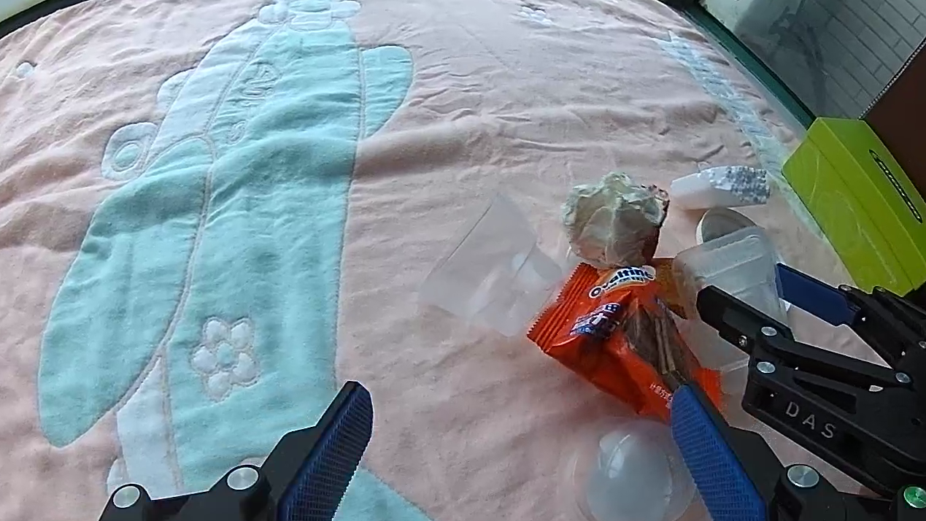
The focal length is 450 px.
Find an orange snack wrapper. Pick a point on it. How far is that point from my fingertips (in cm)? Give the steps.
Where the fingertips would meet: at (517, 386), depth ≈ 13.1 cm
Orange snack wrapper: at (606, 327), depth ≈ 18.9 cm
Ahead = object depth − fingertip depth = 18.9 − 13.1 = 5.8 cm
Right of the fingertips ≈ 3.8 cm
Down from the fingertips ≈ -1.0 cm
Straight-line distance = √(ahead² + right² + down²) = √(5.8² + 3.8² + (-1.0)²) = 7.0 cm
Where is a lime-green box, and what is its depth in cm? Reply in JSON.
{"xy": [841, 172], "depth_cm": 37.5}
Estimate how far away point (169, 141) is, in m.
0.218
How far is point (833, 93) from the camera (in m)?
0.951
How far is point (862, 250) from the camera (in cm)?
36.8
